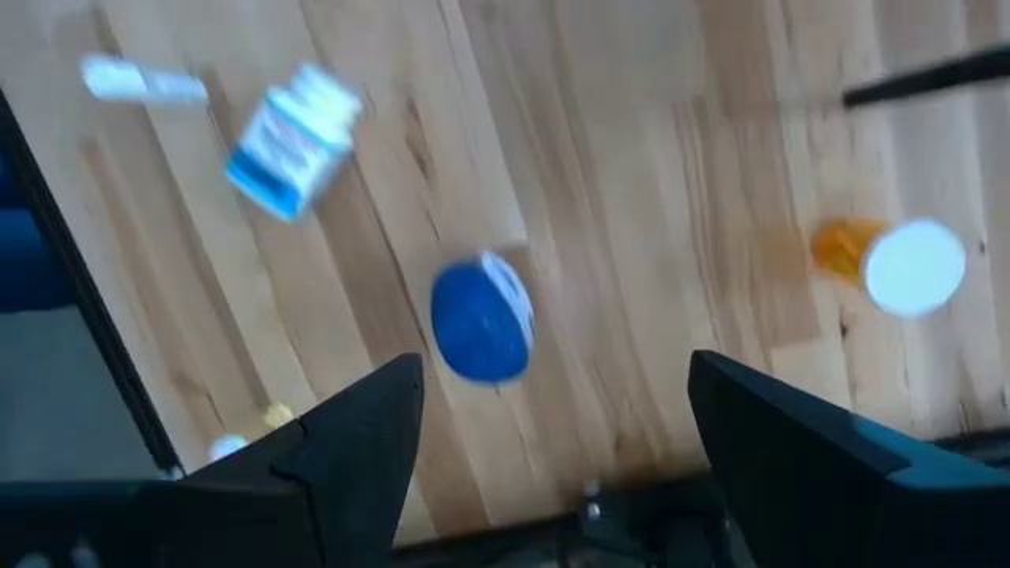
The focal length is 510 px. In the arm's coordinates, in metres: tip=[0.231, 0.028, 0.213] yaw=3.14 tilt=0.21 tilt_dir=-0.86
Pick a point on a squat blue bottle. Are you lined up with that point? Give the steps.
Squat blue bottle: at (483, 321)
Spot straight below the gripper: (581, 243)
Offset right in the picture ≈ -0.046 m
Offset up in the picture ≈ -0.028 m
Picture right, in the arm's axes = (cos(yaw), sin(yaw)) = (cos(3.14), sin(3.14)) = (-1.000, 0.002)
Picture up, in the arm's axes = (-sin(yaw), cos(yaw)) = (-0.002, -1.000)
Move = offset right * picture right + offset up * picture up = -0.046 * (-1.000, 0.002) + (-0.028) * (-0.002, -1.000) = (0.046, 0.028) m
Target = tip + move = (0.231, 0.028) + (0.046, 0.028) = (0.277, 0.056) m
Length of the move = sqrt(0.046^2 + 0.028^2) = 0.054 m
Lined up (within 0.02 m)? 0.054 >= 0.02, so no
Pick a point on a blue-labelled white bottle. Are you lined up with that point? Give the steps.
Blue-labelled white bottle: at (292, 138)
Spot straight below the gripper: (581, 243)
Offset right in the picture ≈ -0.166 m
Offset up in the picture ≈ 0.065 m
Picture right, in the arm's axes = (cos(yaw), sin(yaw)) = (cos(3.14), sin(3.14)) = (-1.000, 0.002)
Picture up, in the arm's axes = (-sin(yaw), cos(yaw)) = (-0.002, -1.000)
Move = offset right * picture right + offset up * picture up = -0.166 * (-1.000, 0.002) + 0.065 * (-0.002, -1.000) = (0.166, -0.065) m
Target = tip + move = (0.231, 0.028) + (0.166, -0.065) = (0.397, -0.037) m
Length of the move = sqrt(0.166^2 + (-0.065)^2) = 0.178 m
Lined up (within 0.02 m)? 0.178 >= 0.02, so no
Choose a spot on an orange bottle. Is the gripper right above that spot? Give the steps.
Orange bottle: at (889, 259)
Spot straight below the gripper: (581, 243)
Offset right in the picture ≈ 0.151 m
Offset up in the picture ≈ 0.002 m
Picture right, in the arm's axes = (cos(yaw), sin(yaw)) = (cos(3.14), sin(3.14)) = (-1.000, 0.002)
Picture up, in the arm's axes = (-sin(yaw), cos(yaw)) = (-0.002, -1.000)
Move = offset right * picture right + offset up * picture up = 0.151 * (-1.000, 0.002) + 0.002 * (-0.002, -1.000) = (-0.151, -0.002) m
Target = tip + move = (0.231, 0.028) + (-0.151, -0.002) = (0.080, 0.026) m
Length of the move = sqrt((-0.151)^2 + (-0.002)^2) = 0.151 m
Lined up (within 0.02 m)? 0.151 >= 0.02, so no
